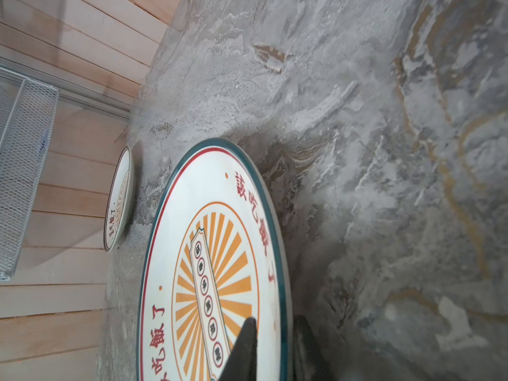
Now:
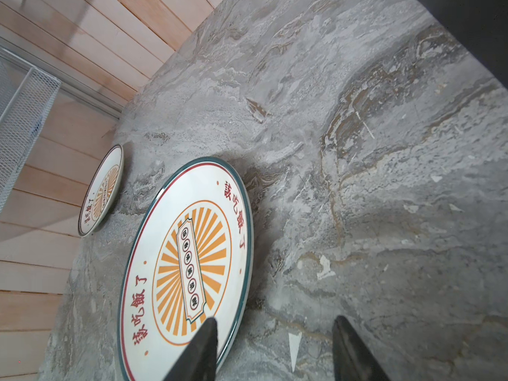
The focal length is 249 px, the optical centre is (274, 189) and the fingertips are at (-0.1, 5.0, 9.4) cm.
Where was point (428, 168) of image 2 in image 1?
out of view
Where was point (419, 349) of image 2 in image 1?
out of view
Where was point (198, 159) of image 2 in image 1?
[197, 147]
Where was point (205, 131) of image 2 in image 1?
[209, 107]
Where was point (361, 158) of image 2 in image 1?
out of view
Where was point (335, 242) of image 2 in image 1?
[474, 270]
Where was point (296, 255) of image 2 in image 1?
[380, 291]
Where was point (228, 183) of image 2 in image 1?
[239, 174]
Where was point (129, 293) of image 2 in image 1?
[147, 329]
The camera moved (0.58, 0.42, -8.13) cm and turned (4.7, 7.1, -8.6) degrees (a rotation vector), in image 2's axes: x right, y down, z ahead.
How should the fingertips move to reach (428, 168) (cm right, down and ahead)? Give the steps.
Match in image 1: out of view, so can't triangulate
Depth by eye ≈ 13.6 cm
Right of the camera ≈ 8.5 cm
Down from the camera ≈ -1.0 cm
From the fingertips = (right, down, depth) − fingertips = (8.5, -1.0, 13.6) − (-0.1, 5.0, 9.4) = (8.6, -6.0, 4.2) cm
Between the fingers? no
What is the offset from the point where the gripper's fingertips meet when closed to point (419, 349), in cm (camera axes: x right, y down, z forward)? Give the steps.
Match in image 1: out of view, so can't triangulate
Depth by eye ≈ 11.4 cm
Right of the camera ≈ 6.7 cm
Down from the camera ≈ 6.9 cm
From the fingertips = (right, down, depth) − fingertips = (6.7, 6.9, 11.4) − (-0.1, 5.0, 9.4) = (6.8, 1.9, 2.0) cm
Between the fingers? no
